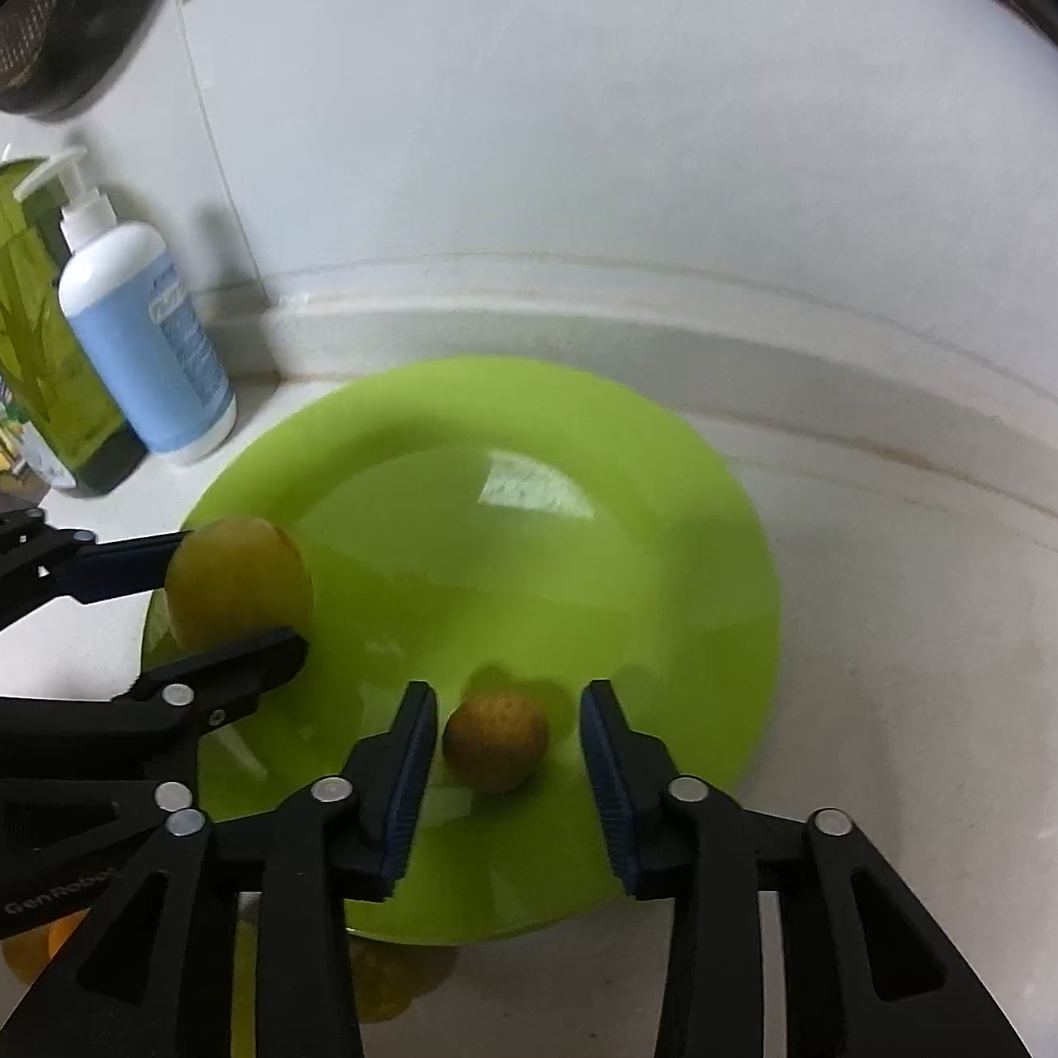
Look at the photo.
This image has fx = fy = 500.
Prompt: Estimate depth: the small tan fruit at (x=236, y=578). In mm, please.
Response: 124 mm

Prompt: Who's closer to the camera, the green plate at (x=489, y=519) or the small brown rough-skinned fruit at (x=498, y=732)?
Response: The small brown rough-skinned fruit

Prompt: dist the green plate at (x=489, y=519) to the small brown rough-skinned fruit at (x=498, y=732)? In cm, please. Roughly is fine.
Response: 9 cm

